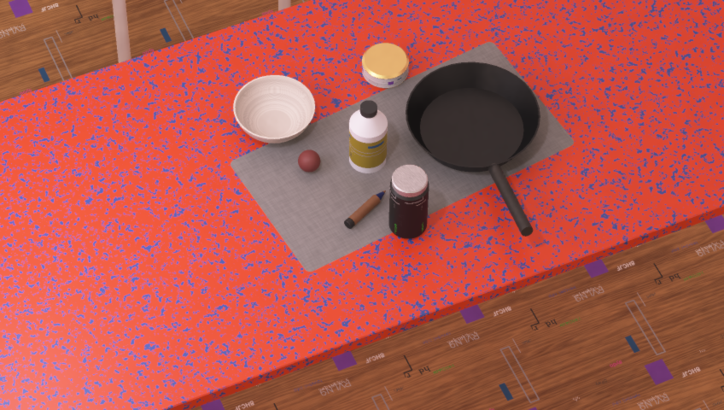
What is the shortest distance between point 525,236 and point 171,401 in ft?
2.20

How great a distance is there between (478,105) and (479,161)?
0.414ft

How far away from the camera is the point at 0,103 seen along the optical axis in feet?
15.14

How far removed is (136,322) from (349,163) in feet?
1.63

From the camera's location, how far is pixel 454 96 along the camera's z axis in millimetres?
4632

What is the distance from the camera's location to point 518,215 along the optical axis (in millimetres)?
4394

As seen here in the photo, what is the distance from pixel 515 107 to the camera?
461.8cm

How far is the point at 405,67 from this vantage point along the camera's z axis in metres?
4.63

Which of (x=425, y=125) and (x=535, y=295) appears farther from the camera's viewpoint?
(x=535, y=295)

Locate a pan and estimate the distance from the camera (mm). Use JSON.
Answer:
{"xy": [475, 122], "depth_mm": 4597}

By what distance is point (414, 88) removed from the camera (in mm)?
4589

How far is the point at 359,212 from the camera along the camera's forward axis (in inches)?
175.52

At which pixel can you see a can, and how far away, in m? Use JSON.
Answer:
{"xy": [385, 65], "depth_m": 4.633}

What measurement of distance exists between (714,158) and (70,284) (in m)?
1.16

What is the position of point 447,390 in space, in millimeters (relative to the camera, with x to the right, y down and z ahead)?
(176, 382, 5265)

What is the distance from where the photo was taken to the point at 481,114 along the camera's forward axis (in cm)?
460.7

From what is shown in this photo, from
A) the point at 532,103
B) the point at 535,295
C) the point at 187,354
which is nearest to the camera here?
the point at 187,354

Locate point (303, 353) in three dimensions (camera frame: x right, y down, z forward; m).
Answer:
(-0.098, 0.249, 4.305)

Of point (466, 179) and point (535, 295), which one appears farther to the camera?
point (535, 295)
